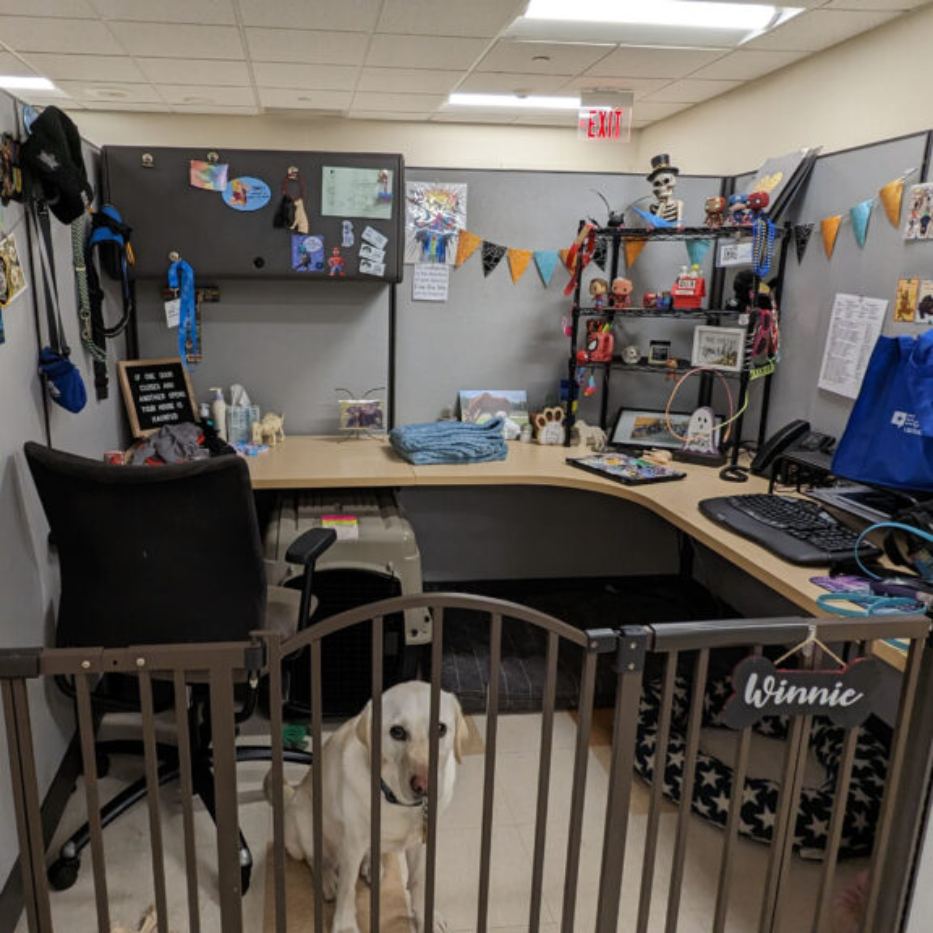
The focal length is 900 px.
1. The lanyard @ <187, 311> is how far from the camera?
The lanyard @ <187, 311> lies at roughly 2.54 m from the camera.
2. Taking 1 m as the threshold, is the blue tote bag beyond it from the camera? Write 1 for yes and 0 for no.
1
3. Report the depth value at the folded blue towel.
The range from the camera to the folded blue towel is 2.54 m.
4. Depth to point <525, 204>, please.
Point <525, 204> sits 2.73 m from the camera.
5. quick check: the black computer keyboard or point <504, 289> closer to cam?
Of the black computer keyboard and point <504, 289>, nearest the camera position is the black computer keyboard.
